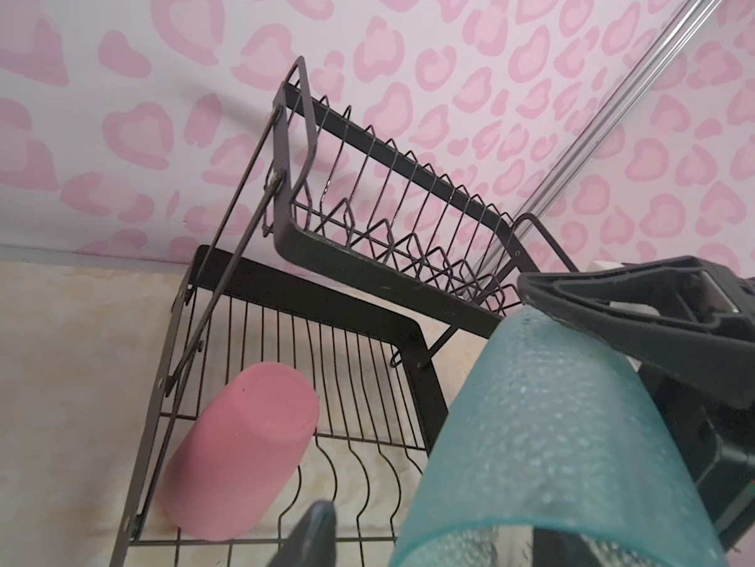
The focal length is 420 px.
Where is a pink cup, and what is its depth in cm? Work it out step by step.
Position in the image: (242, 447)
Opposite edges: (197, 419), (286, 484)
Size in the image = √((286 - 197)² + (484 - 419)²) = 110 px
Physical size ≈ 7.0 cm
Distance = focal length × physical size / size in the image = 420 × 7.0 / 110 = 26.7 cm
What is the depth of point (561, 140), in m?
0.762
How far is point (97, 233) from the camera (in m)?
0.430
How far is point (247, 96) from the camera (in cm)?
42.2
